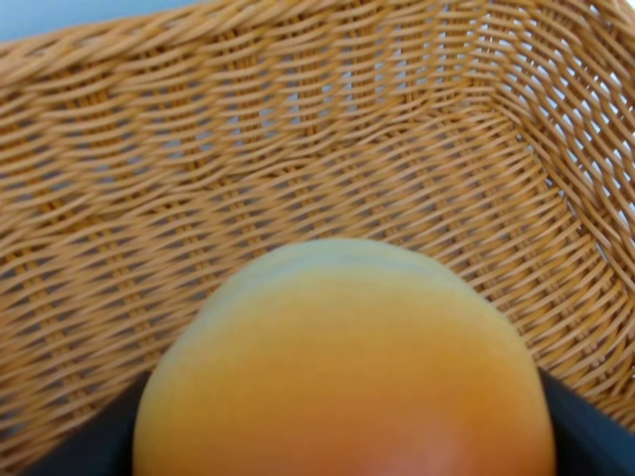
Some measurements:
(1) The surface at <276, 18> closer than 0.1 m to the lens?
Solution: Nope.
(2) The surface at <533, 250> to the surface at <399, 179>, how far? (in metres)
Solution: 0.062
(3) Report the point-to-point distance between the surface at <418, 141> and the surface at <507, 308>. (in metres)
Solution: 0.080
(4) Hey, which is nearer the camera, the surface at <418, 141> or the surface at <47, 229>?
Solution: surface at <47, 229>
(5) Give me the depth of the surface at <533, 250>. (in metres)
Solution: 0.249
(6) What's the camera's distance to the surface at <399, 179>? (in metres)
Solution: 0.252
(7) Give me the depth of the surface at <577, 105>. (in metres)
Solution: 0.246
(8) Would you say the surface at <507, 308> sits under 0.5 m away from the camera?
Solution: Yep.
